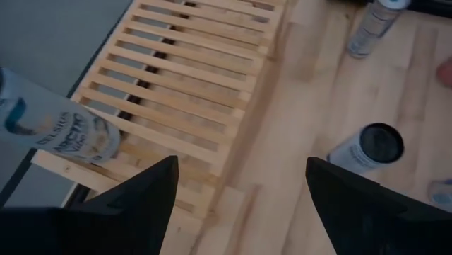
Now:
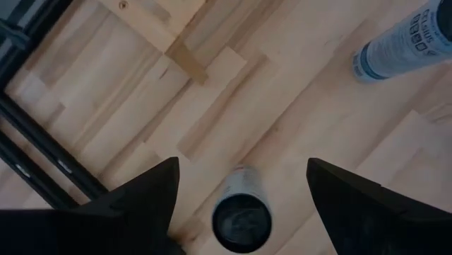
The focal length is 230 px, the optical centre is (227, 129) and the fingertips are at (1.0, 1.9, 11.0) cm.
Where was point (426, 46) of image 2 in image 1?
[366, 164]
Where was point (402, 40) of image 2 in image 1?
[350, 160]
